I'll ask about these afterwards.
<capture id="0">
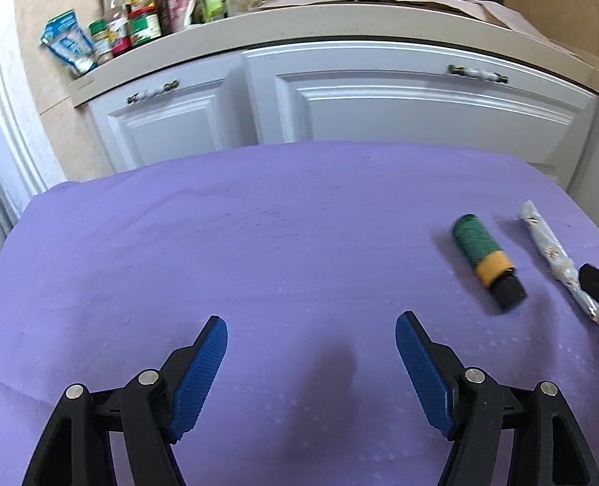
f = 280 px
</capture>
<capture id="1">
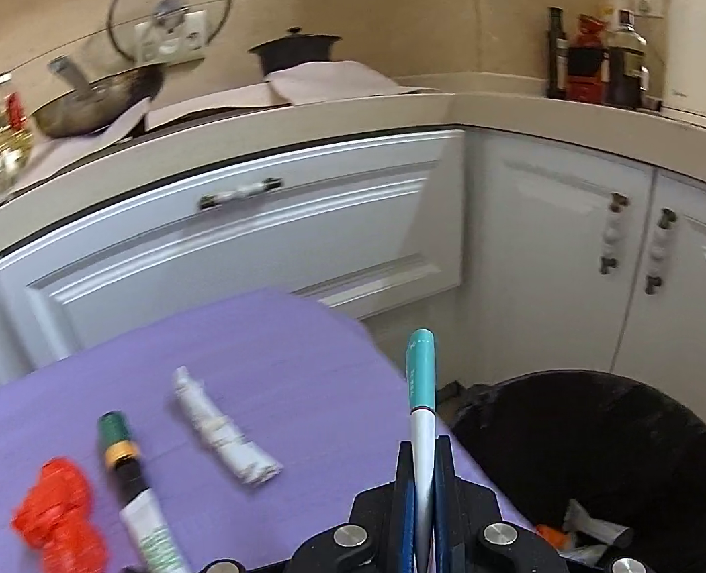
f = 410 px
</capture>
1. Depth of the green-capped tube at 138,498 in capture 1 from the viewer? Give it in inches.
I'd estimate 7.7 inches.
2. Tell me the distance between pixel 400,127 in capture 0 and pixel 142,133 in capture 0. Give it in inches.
Close to 20.7 inches.
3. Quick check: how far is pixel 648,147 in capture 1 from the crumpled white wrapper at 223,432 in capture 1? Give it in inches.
Roughly 20.3 inches.
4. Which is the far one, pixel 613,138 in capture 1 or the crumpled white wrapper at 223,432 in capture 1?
pixel 613,138 in capture 1
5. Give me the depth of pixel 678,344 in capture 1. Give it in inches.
About 16.5 inches.
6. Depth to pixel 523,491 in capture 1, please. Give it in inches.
The depth is 14.8 inches.
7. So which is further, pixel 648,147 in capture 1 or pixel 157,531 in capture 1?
Farther: pixel 648,147 in capture 1
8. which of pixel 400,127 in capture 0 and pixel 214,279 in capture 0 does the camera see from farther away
Probably pixel 400,127 in capture 0.
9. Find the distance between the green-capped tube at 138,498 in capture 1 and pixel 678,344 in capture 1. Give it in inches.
approx 23.8 inches
